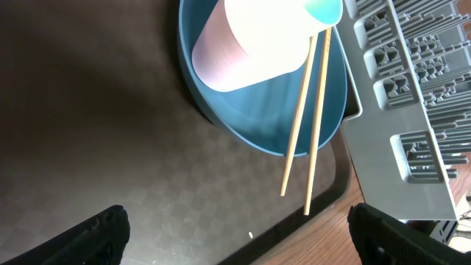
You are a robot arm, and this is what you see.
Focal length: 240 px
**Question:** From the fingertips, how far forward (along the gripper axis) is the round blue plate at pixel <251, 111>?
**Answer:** 6.5 inches

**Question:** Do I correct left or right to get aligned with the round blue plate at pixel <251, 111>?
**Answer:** right

